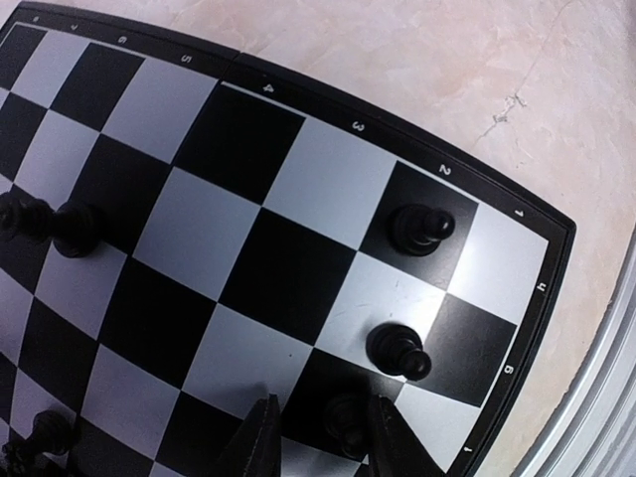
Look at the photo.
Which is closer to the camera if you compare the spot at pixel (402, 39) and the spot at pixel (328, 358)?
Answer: The spot at pixel (328, 358)
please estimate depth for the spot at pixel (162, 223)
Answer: 10.1 centimeters
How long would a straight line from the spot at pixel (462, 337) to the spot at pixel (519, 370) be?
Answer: 2.9 centimeters
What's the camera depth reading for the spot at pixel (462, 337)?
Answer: 10.5 centimeters
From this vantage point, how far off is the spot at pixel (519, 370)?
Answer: 10.5 centimeters
